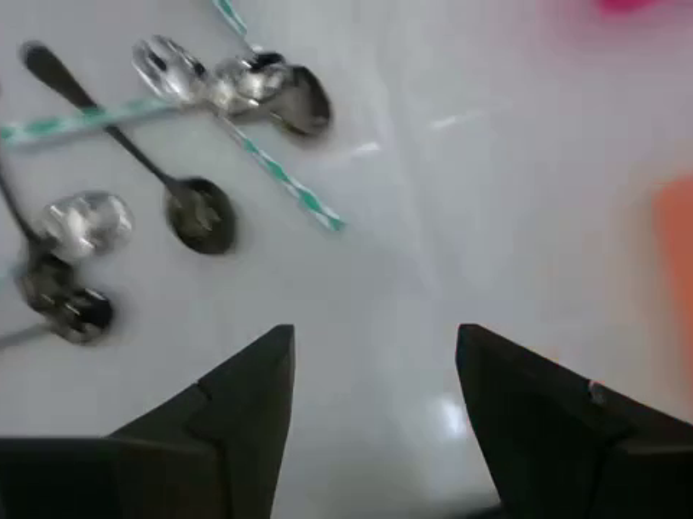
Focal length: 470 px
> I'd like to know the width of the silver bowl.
54mm
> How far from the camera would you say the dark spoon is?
300mm
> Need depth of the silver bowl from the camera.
317mm
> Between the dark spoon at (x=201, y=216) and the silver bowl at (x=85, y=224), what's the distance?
86mm
